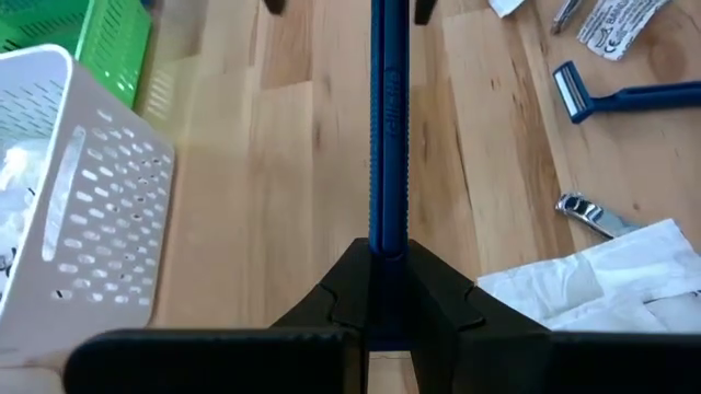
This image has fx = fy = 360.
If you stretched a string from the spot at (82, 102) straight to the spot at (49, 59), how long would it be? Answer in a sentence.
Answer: The straight-line distance between the spot at (82, 102) and the spot at (49, 59) is 3.5 cm.
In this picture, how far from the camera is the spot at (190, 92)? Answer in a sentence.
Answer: In camera coordinates, the spot at (190, 92) has a depth of 26.1 cm.
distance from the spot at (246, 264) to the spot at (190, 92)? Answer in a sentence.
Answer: The straight-line distance between the spot at (246, 264) and the spot at (190, 92) is 14.3 cm.
